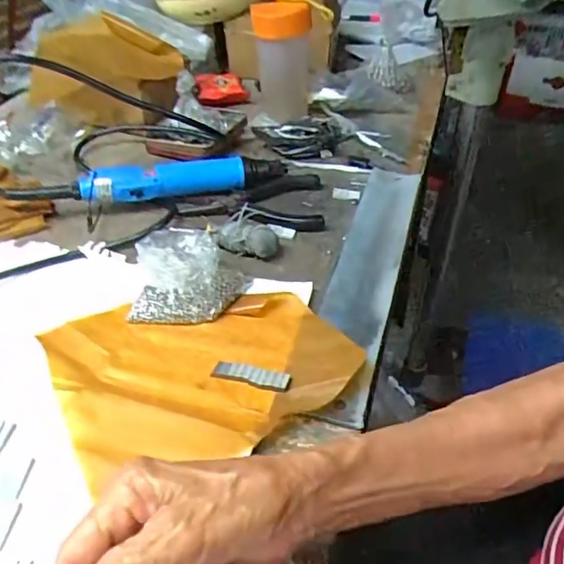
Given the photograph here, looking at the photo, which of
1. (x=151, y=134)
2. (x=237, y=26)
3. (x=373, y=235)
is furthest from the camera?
(x=237, y=26)

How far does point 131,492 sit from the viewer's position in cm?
23.7

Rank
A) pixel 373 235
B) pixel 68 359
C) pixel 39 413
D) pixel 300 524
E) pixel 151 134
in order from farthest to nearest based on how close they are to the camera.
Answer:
pixel 151 134 > pixel 373 235 > pixel 68 359 > pixel 39 413 > pixel 300 524

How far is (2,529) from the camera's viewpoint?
30.5cm

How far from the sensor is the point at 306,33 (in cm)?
66.9

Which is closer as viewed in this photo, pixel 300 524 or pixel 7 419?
pixel 300 524

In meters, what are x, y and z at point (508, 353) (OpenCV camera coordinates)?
(0.547, 0.174, 1.304)

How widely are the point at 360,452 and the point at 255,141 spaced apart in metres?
0.512

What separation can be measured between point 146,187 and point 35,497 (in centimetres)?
33.2

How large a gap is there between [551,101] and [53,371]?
2.510m

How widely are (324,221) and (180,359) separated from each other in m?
0.215

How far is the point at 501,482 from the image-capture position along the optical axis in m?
0.302

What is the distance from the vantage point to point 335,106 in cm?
76.1

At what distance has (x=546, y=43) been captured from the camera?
2157 mm

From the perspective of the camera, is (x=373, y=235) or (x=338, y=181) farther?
(x=338, y=181)

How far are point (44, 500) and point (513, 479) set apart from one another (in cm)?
27.0

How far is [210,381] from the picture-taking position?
0.386 meters

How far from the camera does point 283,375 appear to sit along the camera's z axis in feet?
1.239

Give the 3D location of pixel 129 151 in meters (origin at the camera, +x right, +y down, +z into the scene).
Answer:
(-0.200, -0.170, 0.708)

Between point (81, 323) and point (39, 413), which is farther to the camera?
point (81, 323)

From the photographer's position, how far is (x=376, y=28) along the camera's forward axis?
1072 mm

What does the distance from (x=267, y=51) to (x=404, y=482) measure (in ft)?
2.036

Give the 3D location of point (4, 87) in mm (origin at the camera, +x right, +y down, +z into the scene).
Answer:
(-478, -334, 931)
